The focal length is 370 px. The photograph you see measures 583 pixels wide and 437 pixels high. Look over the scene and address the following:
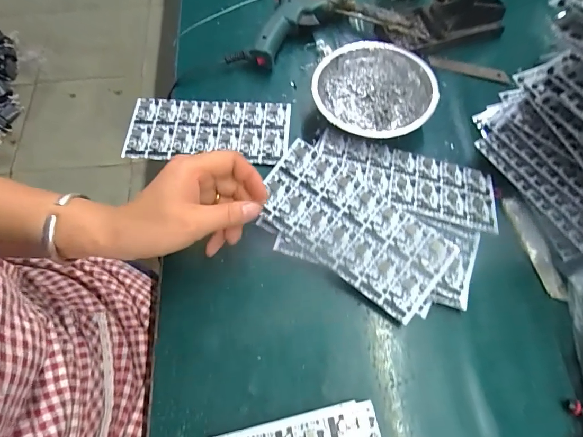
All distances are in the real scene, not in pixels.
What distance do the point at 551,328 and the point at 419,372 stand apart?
0.409 feet

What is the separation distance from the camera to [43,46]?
1572mm

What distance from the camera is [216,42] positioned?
0.452 m

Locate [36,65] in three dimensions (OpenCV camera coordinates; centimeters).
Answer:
(-101.5, -61.0, 145.8)

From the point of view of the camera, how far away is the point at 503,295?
1.090ft

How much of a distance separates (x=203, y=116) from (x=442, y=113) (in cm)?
27.0

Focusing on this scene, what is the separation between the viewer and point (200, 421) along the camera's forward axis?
28.6cm

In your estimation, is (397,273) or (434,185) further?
(434,185)

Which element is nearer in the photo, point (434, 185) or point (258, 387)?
point (258, 387)

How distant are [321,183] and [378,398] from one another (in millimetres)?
187

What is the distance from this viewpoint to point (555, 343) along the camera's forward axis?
31.3 centimetres

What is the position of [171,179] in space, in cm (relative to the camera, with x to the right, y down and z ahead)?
(-9.2, -3.0, 28.2)

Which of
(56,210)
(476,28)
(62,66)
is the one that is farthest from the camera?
(62,66)

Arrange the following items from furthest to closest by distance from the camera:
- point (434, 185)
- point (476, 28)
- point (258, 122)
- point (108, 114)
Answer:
point (108, 114), point (476, 28), point (258, 122), point (434, 185)

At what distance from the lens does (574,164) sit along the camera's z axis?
31.8 cm

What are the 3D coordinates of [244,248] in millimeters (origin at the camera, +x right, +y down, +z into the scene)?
(-45, 29, 349)

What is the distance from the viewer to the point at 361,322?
1.060ft

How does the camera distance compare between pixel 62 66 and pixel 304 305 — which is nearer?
pixel 304 305

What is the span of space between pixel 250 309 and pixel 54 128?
1.393 m

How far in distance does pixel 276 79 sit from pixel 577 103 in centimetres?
30.1

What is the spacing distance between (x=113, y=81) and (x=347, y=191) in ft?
4.516

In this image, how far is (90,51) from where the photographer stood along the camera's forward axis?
1.618 metres

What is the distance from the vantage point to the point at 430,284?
311mm
